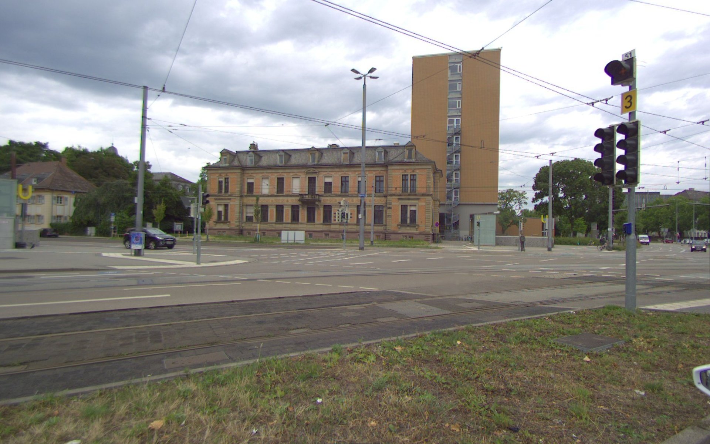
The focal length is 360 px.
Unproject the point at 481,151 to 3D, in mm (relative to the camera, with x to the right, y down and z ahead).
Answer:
(25417, -14381, 74939)

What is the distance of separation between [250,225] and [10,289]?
4974cm

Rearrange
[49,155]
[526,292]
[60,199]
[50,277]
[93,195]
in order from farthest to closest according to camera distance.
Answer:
[49,155], [60,199], [93,195], [50,277], [526,292]

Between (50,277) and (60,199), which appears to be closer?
(50,277)

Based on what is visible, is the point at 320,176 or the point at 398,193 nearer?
the point at 398,193

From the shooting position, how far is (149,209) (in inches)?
2349

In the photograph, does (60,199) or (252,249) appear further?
(60,199)

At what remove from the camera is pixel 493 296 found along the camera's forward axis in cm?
873

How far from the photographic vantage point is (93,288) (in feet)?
28.1

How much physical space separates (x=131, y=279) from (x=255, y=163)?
4909 centimetres

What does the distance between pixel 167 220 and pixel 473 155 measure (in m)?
59.5

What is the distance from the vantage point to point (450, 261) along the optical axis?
18742 mm

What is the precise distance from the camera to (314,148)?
55.2 metres

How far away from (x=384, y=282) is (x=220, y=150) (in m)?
54.6

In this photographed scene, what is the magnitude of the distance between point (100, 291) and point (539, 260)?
2026 cm

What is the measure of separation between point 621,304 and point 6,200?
3092cm

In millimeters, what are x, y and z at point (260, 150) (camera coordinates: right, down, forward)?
(-16087, -11796, 60258)

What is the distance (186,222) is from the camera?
6568cm

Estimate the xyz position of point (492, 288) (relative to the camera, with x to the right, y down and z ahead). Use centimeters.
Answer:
(364, 166, 986)

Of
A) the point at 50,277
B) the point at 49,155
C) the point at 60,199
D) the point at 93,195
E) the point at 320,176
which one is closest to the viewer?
the point at 50,277

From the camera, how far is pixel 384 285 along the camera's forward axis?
9839 mm

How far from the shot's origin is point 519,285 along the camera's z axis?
35.2ft

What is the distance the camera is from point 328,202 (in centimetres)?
5497
